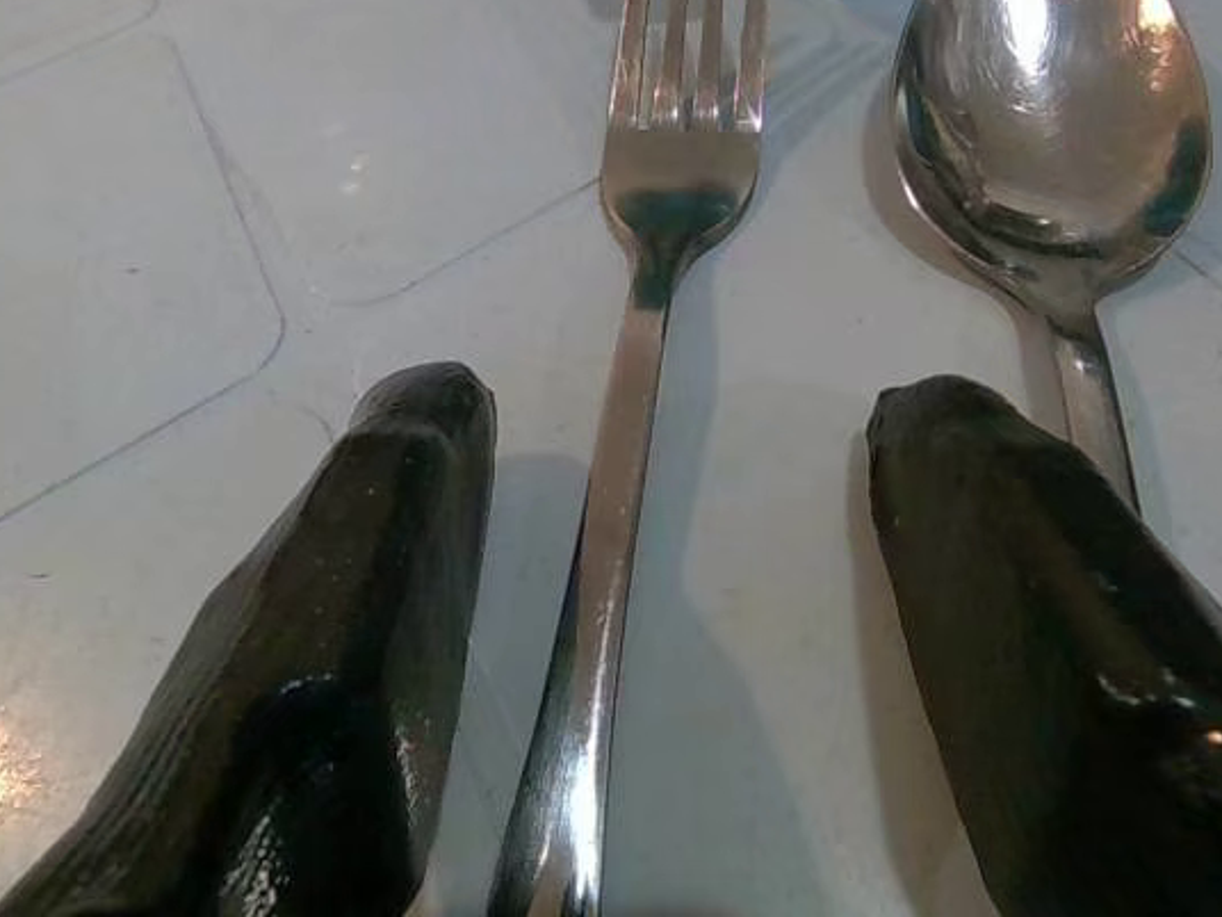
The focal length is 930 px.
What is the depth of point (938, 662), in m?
0.088
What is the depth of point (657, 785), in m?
0.086
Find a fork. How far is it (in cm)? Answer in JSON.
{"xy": [644, 345], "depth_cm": 11.5}
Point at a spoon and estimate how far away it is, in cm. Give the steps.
Location: (1049, 94)
Opposite edges: (896, 154), (1188, 217)
Size in the image = √((1188 − 896)² + (217 − 154)²) = 299 px
Physical size ≈ 3.6 cm
Distance from the camera = focal length × physical size ÷ size in the image = 930 × 3.6 ÷ 299 = 11.2 cm
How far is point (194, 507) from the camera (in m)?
0.109
